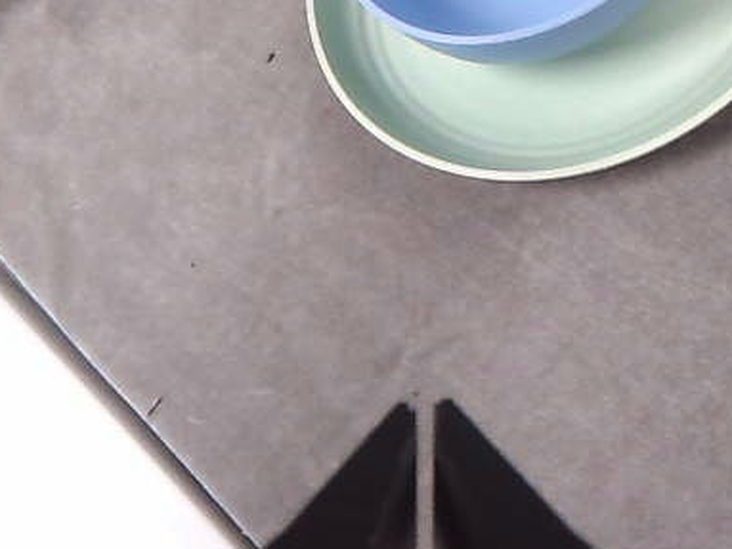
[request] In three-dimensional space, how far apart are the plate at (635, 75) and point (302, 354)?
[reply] approx 16.5 centimetres
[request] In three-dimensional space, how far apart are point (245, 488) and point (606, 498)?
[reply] approx 13.6 centimetres
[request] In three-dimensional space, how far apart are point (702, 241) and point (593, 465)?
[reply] approx 8.3 centimetres
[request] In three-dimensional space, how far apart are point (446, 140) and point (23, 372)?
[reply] approx 21.5 centimetres
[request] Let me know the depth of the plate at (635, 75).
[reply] Roughly 30.6 centimetres.
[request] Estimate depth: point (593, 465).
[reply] About 28.4 centimetres.
